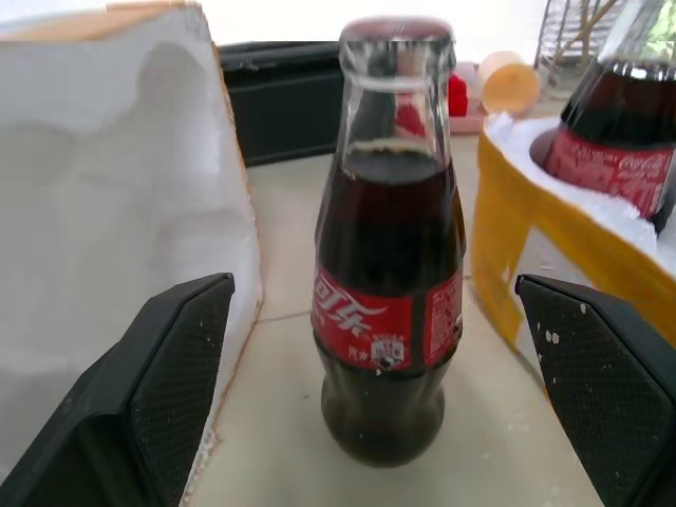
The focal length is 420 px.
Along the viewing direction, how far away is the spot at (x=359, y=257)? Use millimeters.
130 mm
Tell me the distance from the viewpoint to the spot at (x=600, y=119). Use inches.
6.9 in
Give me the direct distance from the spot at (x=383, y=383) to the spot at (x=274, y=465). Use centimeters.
8.4 cm
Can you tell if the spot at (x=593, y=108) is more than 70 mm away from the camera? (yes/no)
yes
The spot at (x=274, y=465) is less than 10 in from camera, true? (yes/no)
yes
